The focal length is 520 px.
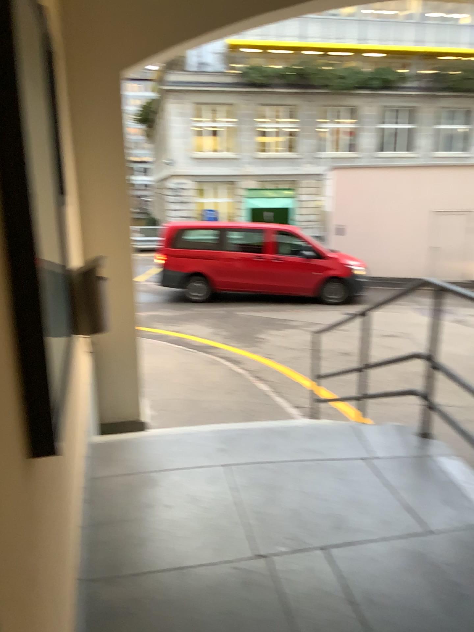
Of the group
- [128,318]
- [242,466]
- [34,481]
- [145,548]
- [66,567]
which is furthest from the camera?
[128,318]

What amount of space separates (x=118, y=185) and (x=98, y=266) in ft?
2.41

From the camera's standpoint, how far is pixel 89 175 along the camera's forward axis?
4.44m

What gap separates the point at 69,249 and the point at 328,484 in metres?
1.93

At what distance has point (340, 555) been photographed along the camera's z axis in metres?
2.09

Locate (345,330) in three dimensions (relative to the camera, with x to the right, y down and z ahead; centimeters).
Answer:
(96, 19, 455)

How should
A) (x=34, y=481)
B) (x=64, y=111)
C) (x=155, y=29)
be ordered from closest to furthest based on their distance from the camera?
(x=34, y=481) → (x=64, y=111) → (x=155, y=29)

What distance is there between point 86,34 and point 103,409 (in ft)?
10.6

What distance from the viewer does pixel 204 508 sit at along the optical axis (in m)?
2.42

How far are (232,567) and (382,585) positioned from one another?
1.86 feet

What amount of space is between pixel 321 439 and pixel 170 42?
337 centimetres

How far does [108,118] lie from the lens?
4.39 metres

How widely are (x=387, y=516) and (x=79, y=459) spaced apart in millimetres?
1372

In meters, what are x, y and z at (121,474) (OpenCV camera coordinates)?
(-0.60, 0.86, 2.72)

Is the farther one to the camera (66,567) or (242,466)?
(242,466)

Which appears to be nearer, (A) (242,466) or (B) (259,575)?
(B) (259,575)

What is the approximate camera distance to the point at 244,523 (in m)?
2.31

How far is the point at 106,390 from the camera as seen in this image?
191 inches

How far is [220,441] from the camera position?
307cm

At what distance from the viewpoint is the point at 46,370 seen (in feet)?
3.67

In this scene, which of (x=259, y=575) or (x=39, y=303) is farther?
(x=259, y=575)

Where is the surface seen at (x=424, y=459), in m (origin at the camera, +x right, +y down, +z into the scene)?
(1.02, 0.81, 2.82)

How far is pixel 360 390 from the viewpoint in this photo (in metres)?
4.11
